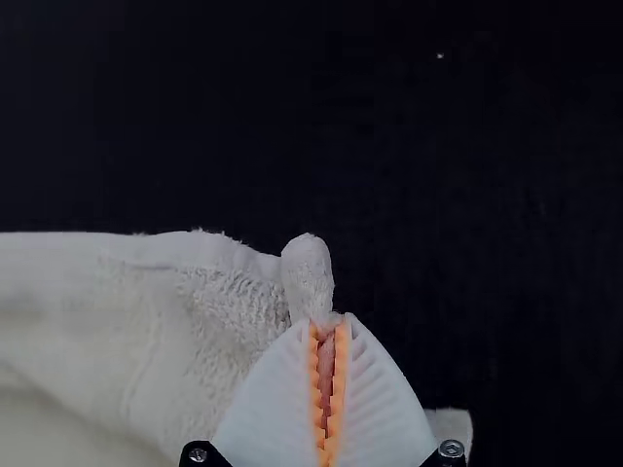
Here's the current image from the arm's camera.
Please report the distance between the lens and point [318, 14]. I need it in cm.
Around 29.6cm.
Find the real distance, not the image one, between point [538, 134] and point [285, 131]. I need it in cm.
Around 12.5cm, point to point.
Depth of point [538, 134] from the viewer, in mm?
216mm.
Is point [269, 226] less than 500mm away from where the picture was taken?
yes
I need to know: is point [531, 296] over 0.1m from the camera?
yes
